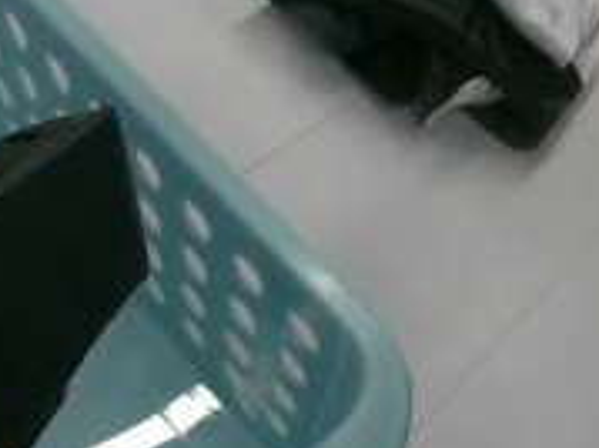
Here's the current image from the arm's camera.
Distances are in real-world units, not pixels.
Q1. Point <403, 218> is how far from point <215, 255>? Roughly is fine.
A1. 0.09 metres

Q2. camera to point <403, 218> distance pls
Roughly is fine.
A2. 0.22 metres

Q3. Tell me the distance from the camera to point <148, 142>. Roughly is fine.
A3. 0.14 metres

Q4. Quick one: depth of point <215, 255>? Roughly is fine.
A4. 0.14 metres

